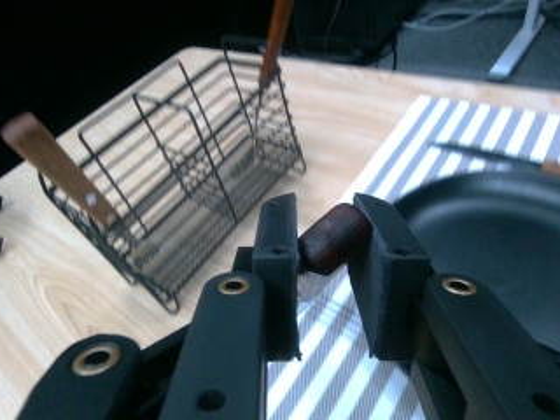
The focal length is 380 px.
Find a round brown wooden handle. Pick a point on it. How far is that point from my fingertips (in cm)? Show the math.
Where the fingertips would meet: pixel (316, 231), depth ≈ 11.2 cm
Round brown wooden handle: pixel (333, 238), depth ≈ 9.0 cm
Ahead = object depth − fingertip depth = 9.0 − 11.2 = -2.2 cm
Right of the fingertips ≈ 0.2 cm
Down from the fingertips ≈ 0.0 cm
Straight-line distance = √(ahead² + right² + down²) = √((-2.2)² + 0.2² + 0.0²) = 2.2 cm
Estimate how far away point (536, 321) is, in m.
0.259
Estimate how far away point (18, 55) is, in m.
0.767
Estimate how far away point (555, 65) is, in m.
1.431
